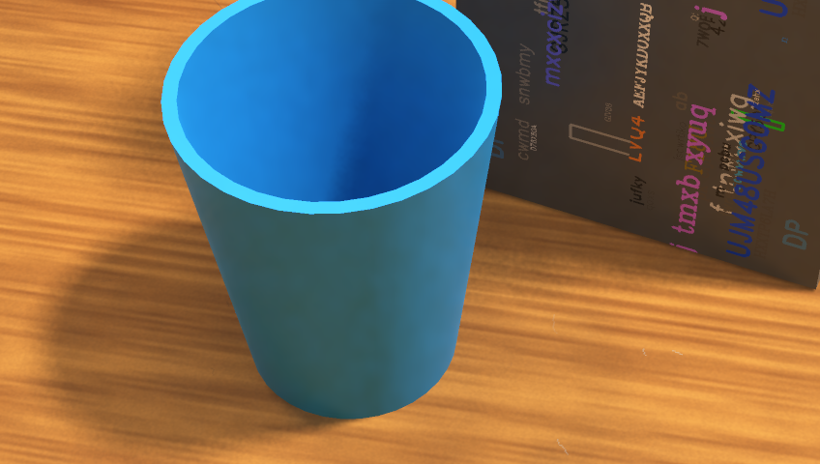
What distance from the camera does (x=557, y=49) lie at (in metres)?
0.406

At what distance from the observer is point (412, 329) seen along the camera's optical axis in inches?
15.08

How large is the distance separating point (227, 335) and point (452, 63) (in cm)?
8.6

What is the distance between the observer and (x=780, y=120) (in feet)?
1.289

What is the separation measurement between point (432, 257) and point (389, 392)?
0.149 feet

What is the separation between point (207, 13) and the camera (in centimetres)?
49.6

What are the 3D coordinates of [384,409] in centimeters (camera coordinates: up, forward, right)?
(-3.8, 40.5, -0.6)

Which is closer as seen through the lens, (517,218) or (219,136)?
(219,136)

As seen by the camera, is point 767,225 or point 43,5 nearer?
point 767,225

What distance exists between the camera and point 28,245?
443 millimetres

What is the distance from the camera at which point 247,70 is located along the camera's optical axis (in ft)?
1.276

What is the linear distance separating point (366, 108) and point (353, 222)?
6.4 centimetres

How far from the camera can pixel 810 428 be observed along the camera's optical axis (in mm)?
400

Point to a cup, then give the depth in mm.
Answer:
(339, 134), 409 mm

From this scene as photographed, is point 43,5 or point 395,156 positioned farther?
point 43,5

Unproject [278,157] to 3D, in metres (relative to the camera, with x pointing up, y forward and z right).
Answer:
(0.016, 0.407, -0.028)

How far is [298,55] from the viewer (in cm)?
39.4

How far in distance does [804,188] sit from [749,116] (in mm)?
21
